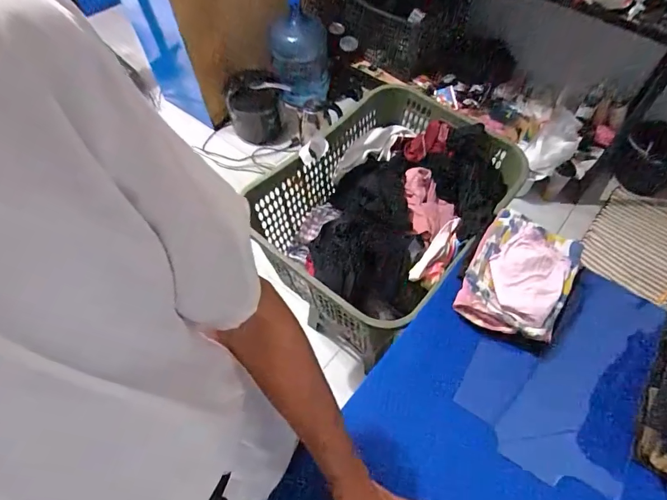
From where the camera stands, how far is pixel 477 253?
0.632m

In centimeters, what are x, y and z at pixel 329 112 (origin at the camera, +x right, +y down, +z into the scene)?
(-1.2, -61.9, 181.0)

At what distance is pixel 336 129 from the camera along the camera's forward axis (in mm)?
942

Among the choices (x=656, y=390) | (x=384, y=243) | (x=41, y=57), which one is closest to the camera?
(x=41, y=57)

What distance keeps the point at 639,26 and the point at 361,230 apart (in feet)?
4.070

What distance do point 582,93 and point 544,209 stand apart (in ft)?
1.674

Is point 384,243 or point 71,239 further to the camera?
point 384,243

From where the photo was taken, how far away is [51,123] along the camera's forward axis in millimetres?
167

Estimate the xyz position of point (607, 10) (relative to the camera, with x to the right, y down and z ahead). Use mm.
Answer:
(876, -764, 1202)

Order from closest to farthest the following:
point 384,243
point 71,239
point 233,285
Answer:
point 71,239 → point 233,285 → point 384,243

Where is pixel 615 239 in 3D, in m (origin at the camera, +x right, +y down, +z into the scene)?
(1.203, -0.047, 1.607)

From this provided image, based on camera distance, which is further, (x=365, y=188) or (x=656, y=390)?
(x=365, y=188)

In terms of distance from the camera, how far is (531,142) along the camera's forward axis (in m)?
1.622

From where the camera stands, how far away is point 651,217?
1.606 meters

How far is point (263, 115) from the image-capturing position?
1.866 meters

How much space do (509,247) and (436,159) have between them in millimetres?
373

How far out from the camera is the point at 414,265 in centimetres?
79.8

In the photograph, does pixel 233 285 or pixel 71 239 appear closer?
pixel 71 239

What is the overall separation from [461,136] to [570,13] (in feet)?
2.821

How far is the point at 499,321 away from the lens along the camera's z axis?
0.588m

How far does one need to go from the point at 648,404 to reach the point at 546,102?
1.595m

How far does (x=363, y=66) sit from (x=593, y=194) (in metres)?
1.260

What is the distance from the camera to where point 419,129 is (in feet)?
3.249
